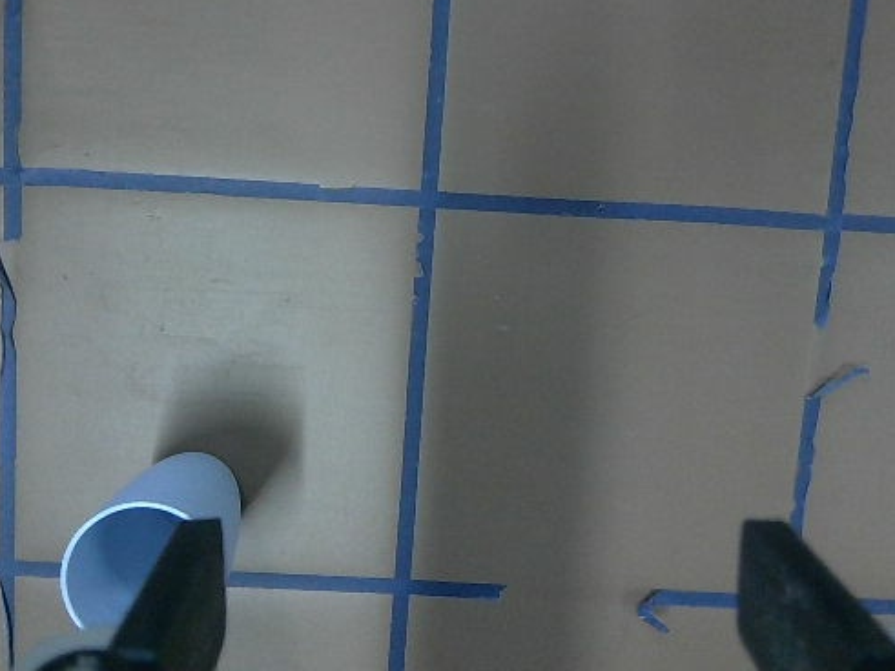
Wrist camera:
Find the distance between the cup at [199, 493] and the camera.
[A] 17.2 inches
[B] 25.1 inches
[A]
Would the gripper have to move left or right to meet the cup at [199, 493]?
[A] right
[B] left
[B]
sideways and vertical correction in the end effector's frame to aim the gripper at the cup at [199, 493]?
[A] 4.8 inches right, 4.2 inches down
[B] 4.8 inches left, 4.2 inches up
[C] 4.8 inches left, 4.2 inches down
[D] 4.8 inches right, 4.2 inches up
[C]
